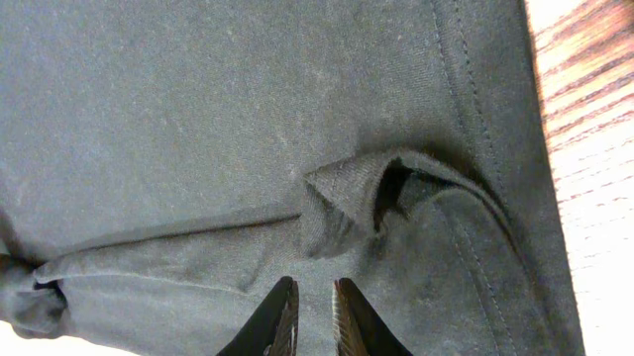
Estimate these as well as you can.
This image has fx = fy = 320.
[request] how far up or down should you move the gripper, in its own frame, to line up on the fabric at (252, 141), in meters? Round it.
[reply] up 0.03
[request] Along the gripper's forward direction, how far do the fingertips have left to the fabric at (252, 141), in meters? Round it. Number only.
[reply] 0.06
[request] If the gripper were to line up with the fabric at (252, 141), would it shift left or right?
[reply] left
